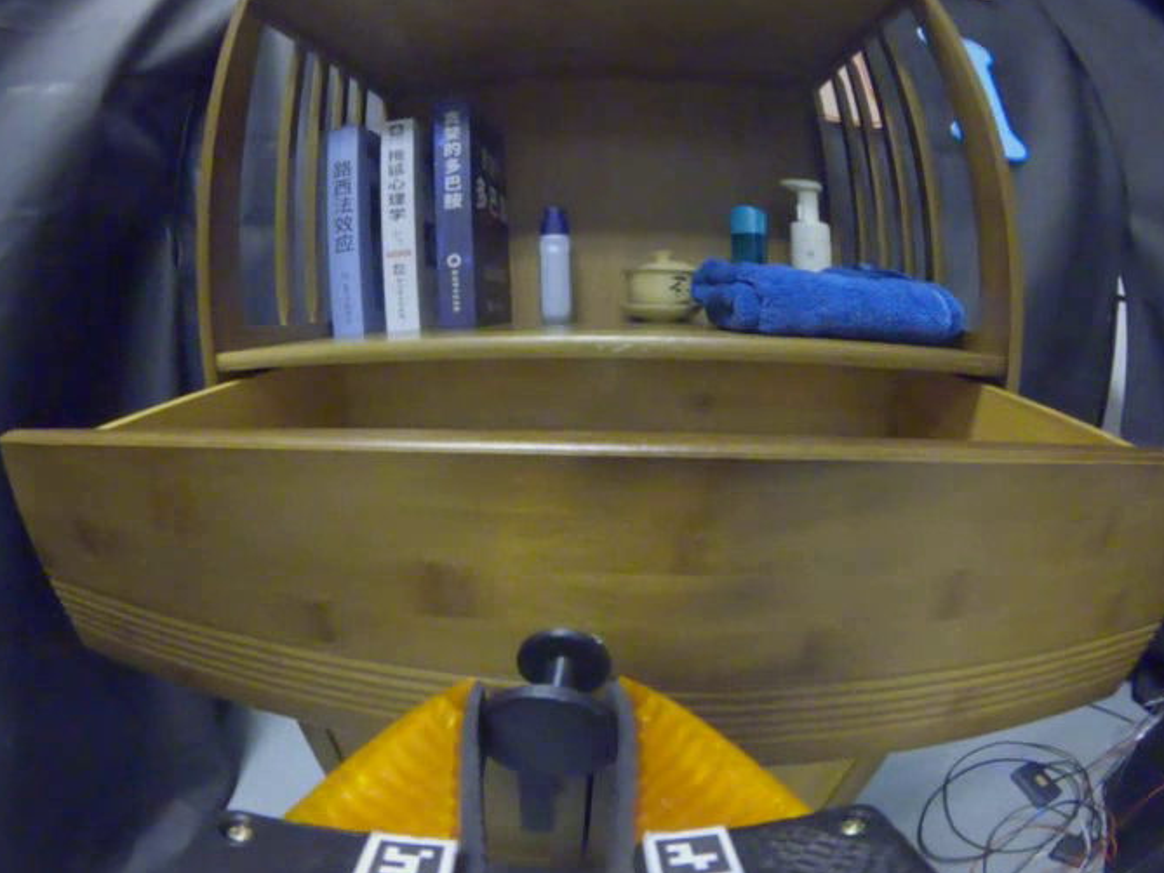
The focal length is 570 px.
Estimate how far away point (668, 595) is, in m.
0.141
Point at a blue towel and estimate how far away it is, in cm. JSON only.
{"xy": [872, 305], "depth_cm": 31.6}
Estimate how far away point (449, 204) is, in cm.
46.0
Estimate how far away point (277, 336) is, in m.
0.415
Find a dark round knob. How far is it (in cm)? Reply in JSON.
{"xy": [562, 656], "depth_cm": 14.5}
